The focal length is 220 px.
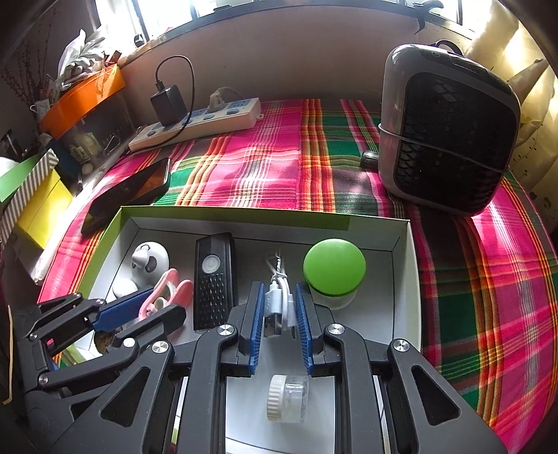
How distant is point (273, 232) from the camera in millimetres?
147

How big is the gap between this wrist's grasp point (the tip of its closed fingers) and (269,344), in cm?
3.2

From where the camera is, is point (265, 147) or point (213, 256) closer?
point (213, 256)

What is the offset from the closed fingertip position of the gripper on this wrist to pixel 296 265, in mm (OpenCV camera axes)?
(12, -15, 14)

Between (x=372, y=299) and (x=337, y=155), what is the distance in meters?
0.159

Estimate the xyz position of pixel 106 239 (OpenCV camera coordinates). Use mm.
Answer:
(-158, 5, 151)

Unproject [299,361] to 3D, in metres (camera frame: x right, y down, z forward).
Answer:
(0.012, 0.073, 0.108)

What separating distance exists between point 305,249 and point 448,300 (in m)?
0.113

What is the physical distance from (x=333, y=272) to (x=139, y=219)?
0.591 feet

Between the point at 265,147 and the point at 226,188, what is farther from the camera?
the point at 265,147

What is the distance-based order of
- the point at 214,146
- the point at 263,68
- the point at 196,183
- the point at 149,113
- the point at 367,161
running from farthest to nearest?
the point at 149,113 → the point at 263,68 → the point at 214,146 → the point at 196,183 → the point at 367,161

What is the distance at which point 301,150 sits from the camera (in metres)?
0.230

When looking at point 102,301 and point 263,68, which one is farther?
point 263,68

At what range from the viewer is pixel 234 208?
13.7 cm

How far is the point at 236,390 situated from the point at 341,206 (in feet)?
0.507

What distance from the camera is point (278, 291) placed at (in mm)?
116

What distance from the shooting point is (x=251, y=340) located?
7.4cm

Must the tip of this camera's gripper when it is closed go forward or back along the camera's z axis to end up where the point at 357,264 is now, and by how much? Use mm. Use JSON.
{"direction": "back", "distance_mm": 25}

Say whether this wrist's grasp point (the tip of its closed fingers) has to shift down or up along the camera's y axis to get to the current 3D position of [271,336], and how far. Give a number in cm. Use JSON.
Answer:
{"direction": "down", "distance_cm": 2.2}

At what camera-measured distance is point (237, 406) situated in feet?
0.310

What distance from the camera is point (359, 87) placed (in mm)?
321

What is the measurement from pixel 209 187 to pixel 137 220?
8.2 cm

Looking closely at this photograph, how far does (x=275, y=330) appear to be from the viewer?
10.8 centimetres

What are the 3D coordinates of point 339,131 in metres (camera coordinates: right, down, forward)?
(0.081, -0.133, 0.248)

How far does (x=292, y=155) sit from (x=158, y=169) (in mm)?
172

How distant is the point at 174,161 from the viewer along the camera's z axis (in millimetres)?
266

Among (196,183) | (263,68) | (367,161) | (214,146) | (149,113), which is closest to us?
(367,161)
